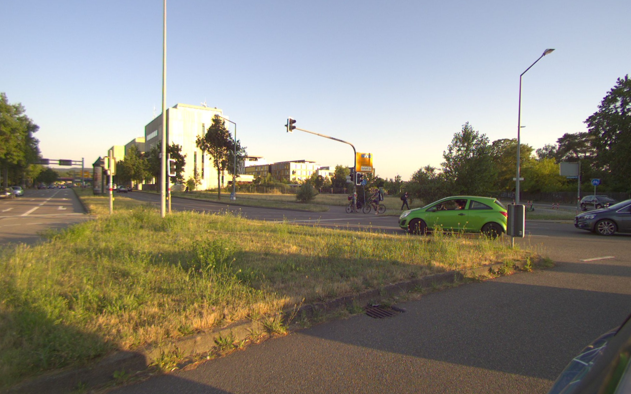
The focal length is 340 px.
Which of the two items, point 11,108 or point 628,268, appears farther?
point 11,108

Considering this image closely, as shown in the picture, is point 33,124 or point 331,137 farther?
point 33,124

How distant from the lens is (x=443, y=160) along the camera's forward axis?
3220 centimetres

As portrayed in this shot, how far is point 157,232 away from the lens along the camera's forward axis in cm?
977

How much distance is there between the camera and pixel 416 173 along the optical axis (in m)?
31.7

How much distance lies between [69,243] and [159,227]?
339 centimetres

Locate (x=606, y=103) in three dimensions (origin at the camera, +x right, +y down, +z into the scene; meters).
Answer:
(45.98, -14.31, 53.19)

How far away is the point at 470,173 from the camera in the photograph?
30.7 metres

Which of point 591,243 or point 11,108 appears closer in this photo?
point 591,243

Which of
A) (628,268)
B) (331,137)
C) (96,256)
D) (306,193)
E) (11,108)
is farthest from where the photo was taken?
(11,108)

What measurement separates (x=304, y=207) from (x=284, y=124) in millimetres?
9378

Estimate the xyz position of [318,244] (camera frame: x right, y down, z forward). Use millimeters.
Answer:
(75, 1083, 7913)

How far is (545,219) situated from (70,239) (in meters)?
23.9

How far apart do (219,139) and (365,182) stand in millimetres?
21840

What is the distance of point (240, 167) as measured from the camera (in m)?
46.6

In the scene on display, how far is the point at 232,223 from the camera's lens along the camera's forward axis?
11.7 metres

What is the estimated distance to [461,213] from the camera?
1195cm

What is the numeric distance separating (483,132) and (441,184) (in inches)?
233

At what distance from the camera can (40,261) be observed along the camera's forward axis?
5.59 metres

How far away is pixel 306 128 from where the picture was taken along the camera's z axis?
75.1 feet

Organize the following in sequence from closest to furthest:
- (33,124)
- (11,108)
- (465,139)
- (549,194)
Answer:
(465,139) → (11,108) → (33,124) → (549,194)

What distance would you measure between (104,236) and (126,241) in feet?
2.39

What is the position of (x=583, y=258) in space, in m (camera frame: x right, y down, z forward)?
(6.29, 1.38, 7.96)
